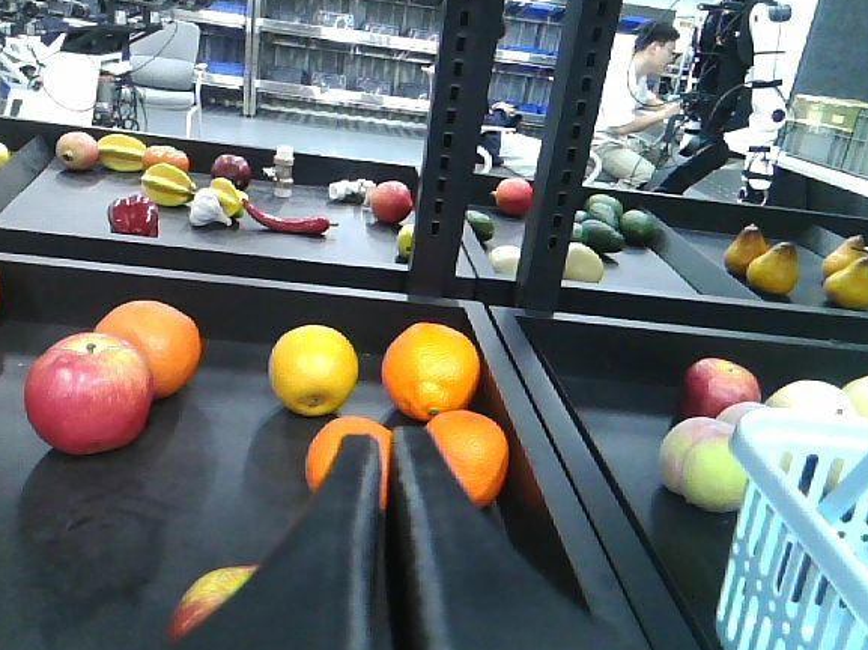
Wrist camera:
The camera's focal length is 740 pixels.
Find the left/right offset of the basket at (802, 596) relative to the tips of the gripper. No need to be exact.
220 millimetres to the right.

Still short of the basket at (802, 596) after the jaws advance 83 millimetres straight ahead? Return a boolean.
True

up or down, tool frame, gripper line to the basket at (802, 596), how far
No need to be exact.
220 millimetres down.

